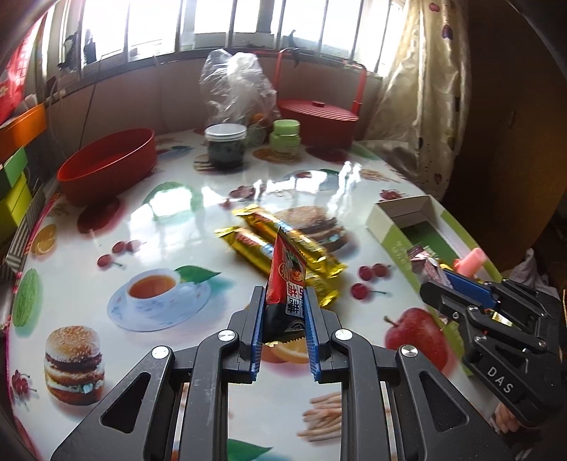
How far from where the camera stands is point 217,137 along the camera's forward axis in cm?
31.2

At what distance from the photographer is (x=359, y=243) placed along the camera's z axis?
0.838ft

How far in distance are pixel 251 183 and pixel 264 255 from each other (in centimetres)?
15.6

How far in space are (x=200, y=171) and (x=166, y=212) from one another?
0.110 metres

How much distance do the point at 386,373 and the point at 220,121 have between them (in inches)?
17.59

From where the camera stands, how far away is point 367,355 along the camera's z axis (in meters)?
0.065

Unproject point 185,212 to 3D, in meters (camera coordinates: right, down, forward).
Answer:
(-0.123, -0.033, 0.260)

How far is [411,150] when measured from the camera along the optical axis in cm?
61.1

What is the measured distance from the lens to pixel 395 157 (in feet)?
2.086

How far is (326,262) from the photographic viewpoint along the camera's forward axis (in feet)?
0.662

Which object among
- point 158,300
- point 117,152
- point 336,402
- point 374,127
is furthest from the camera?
point 374,127

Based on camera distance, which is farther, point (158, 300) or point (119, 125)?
point (119, 125)

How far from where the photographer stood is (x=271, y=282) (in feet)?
0.358

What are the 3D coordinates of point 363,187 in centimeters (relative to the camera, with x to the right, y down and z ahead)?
(14.1, -8.9, 35.4)

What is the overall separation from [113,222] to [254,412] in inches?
11.01

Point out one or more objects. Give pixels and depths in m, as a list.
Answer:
- red snack packet [287,280]: 0.113 m

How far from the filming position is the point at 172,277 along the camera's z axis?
19.4cm

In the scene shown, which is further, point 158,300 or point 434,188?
point 434,188
